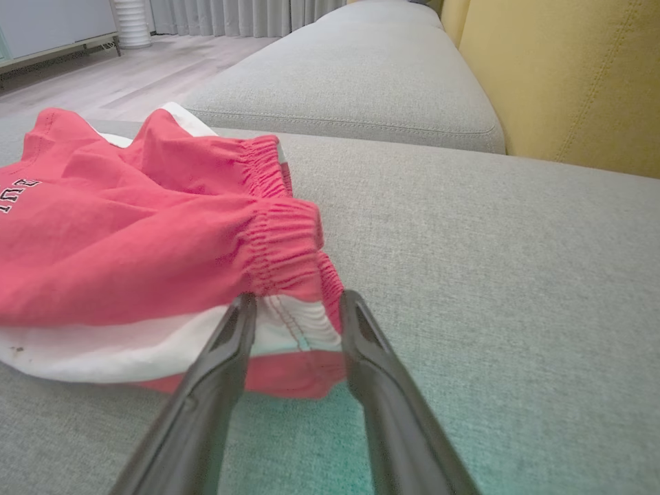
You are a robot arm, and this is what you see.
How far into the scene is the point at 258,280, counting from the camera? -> roughly 117 millimetres
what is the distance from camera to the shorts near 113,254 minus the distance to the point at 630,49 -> roughly -271 millimetres
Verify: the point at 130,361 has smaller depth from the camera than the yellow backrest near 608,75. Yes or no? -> yes
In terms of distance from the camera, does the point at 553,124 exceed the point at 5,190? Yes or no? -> yes
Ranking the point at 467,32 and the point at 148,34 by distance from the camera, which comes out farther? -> the point at 148,34
